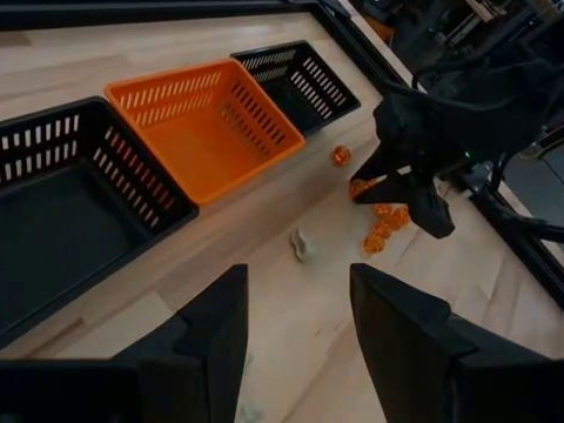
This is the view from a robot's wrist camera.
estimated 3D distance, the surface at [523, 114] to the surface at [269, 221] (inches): 9
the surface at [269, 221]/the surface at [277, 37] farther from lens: surface at [277, 37]
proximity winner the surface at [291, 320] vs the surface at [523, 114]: surface at [523, 114]
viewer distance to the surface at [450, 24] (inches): 122
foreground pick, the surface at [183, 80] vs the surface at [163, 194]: surface at [163, 194]
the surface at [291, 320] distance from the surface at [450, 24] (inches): 136
